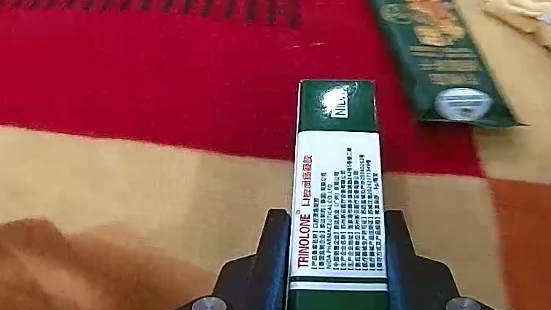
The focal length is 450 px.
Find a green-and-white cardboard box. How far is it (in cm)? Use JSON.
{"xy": [337, 284], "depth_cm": 9.7}
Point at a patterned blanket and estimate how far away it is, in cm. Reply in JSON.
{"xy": [33, 57], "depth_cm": 15.7}
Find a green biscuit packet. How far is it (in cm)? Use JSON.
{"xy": [447, 77], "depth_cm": 18.3}
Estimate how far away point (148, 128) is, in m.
0.151
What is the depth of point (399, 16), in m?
0.203
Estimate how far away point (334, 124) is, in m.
0.127
